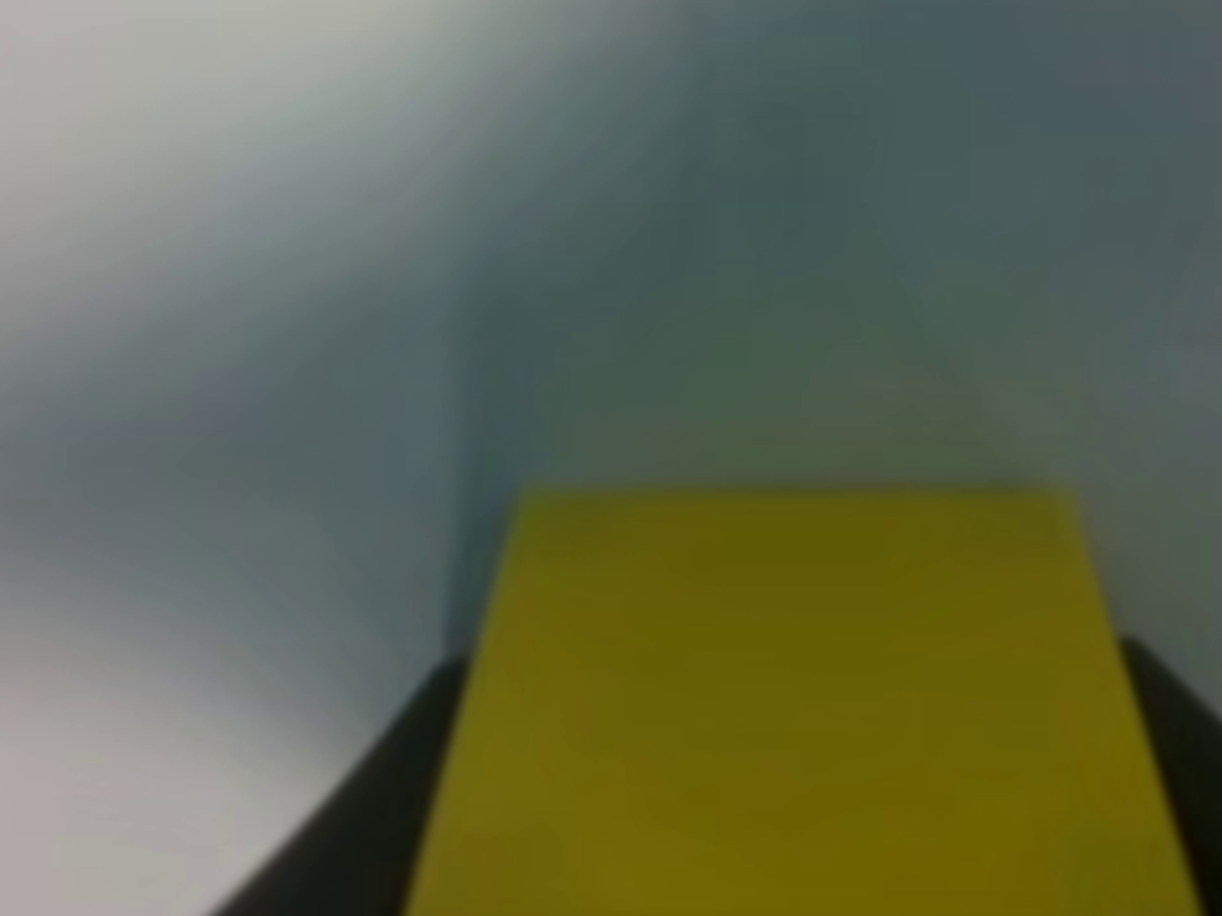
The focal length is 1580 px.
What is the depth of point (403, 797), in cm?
9.3
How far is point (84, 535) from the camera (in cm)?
11.8
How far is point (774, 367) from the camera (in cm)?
11.3
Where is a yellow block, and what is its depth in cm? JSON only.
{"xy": [805, 717], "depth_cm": 9.2}
